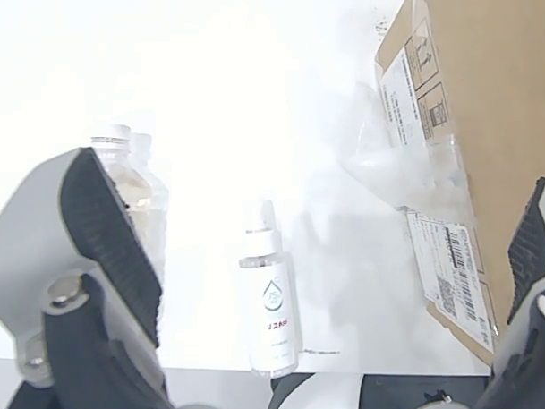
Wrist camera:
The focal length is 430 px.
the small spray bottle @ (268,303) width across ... 44 millimeters
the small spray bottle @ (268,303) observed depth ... 335 millimeters
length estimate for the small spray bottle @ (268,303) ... 140 millimeters
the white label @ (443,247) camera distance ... 288 millimeters
